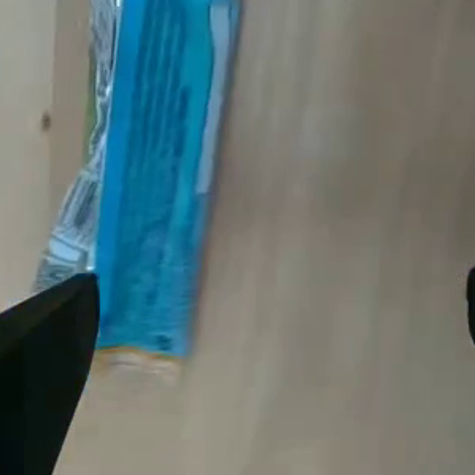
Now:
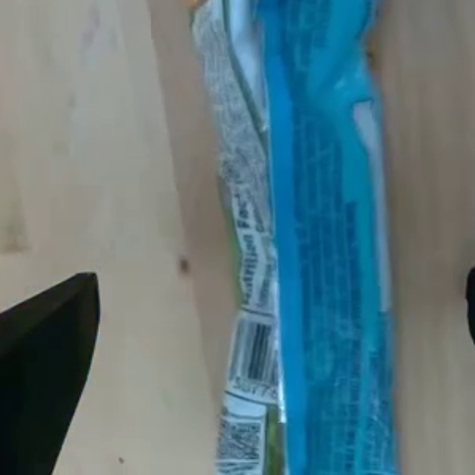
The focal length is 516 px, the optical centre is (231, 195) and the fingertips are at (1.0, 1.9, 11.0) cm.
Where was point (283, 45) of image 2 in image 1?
out of view
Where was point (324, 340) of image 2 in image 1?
[140, 204]
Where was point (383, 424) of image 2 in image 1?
[183, 289]
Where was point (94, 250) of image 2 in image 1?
out of view
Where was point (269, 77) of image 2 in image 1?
out of view
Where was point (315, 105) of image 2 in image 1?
out of view
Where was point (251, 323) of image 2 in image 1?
[87, 181]
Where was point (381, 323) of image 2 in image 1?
[194, 202]
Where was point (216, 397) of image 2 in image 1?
[46, 237]
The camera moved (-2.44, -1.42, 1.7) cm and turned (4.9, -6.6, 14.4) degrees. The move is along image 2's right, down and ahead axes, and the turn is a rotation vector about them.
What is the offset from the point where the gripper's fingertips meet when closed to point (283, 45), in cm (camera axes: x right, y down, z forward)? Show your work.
Same point in image 1: out of view, so can't triangulate
Depth by eye ≈ 9.0 cm
Right of the camera = (x − centre x) × depth ÷ focal length = (283 − 231) × 9.0 ÷ 516 = 0.9 cm
Down from the camera = (y − centre y) × depth ÷ focal length = (45 − 195) × 9.0 ÷ 516 = -2.6 cm
From the fingertips = (right, down, depth) − fingertips = (0.9, -2.6, 9.0) − (1.0, 1.9, 11.0) = (-0.1, -4.5, -2.0) cm
Would closing now pinch that exact spot? no
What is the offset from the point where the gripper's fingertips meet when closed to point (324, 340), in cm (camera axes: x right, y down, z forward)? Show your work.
Same point in image 1: (140, 204)
Lens distortion: small
Without the rotation = (140, 204) rotated by (-4.9, 6.6, -14.4) degrees = (210, 262)
Shift in x = 210 − 324 = -114 px
Pixels from centre = 210 − 231 = -21 px
Depth = (focal length × move right − pixels from centre × move ahead) ÷ shift = (516 × (-2.44) − (-21) × 1.7) ÷ (-114) = (-1259.04 − (-35.7)) ÷ (-114) = -1223.34 ÷ (-114) = 10.7 cm
Right of the camera = (x − centre x) × depth ÷ focal length = (324 − 231) × 10.7 ÷ 516 = 1.9 cm
Down from the camera = (y − centre y) × depth ÷ focal length = (340 − 195) × 10.7 ÷ 516 = 3.0 cm
From the fingertips = (right, down, depth) − fingertips = (1.9, 3.0, 10.7) − (1.0, 1.9, 11.0) = (0.9, 1.1, -0.3) cm
Would closing now pinch that exact spot? yes
